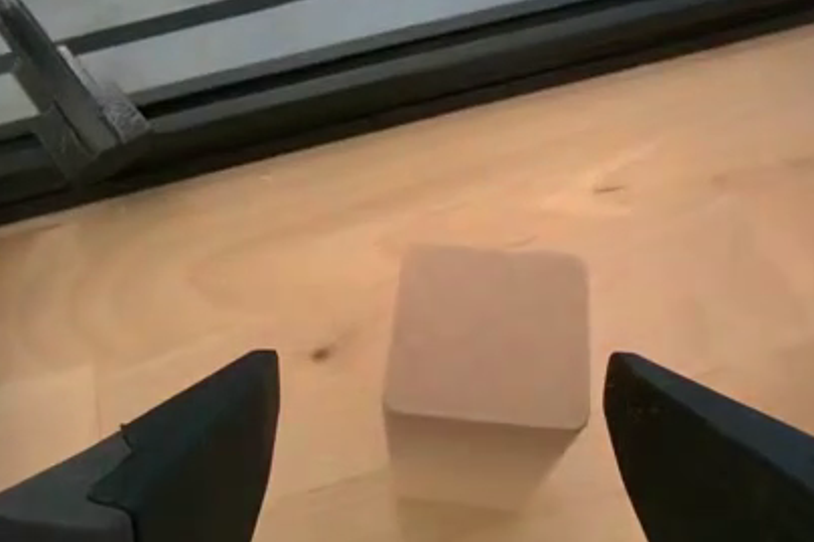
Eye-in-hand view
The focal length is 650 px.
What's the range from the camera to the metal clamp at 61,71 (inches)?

Somewhere near 7.0 inches.

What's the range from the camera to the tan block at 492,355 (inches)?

Somewhere near 3.9 inches.

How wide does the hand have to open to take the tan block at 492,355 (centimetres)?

It measures about 3.0 centimetres.

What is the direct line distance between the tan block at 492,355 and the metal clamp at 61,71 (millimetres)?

Estimated: 148 millimetres.

